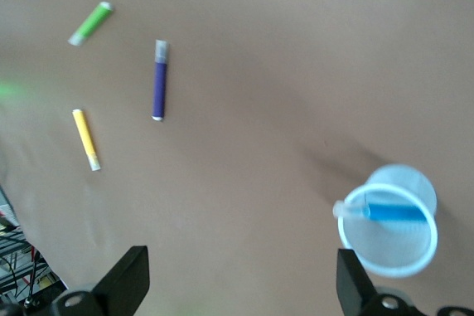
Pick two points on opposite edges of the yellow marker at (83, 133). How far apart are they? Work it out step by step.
Real span ≈ 13.0 cm
Edge pixels: (76, 110), (96, 169)
Span in the image = √((96 - 76)² + (169 - 110)²) = 62 px
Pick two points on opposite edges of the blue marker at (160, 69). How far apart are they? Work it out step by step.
Real span ≈ 13.1 cm
Edge pixels: (157, 120), (162, 41)
Span in the image = √((162 - 157)² + (120 - 41)²) = 79 px
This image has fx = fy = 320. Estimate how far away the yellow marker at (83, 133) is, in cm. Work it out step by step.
Distance from the camera = focal length × real span / span in the image = 320 × 13.0 / 62 = 67.1 cm
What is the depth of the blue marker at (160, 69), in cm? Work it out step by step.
Distance from the camera = focal length × real span / span in the image = 320 × 13.1 / 79 = 53.1 cm
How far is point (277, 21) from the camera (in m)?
0.42
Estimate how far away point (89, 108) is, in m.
0.65
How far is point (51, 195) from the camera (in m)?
0.79
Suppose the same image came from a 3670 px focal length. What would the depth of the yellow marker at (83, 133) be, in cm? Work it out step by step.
Distance from the camera = focal length × real span / span in the image = 3670 × 13.0 / 62 = 769.5 cm
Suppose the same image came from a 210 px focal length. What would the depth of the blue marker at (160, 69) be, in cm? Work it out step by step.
Distance from the camera = focal length × real span / span in the image = 210 × 13.1 / 79 = 34.8 cm
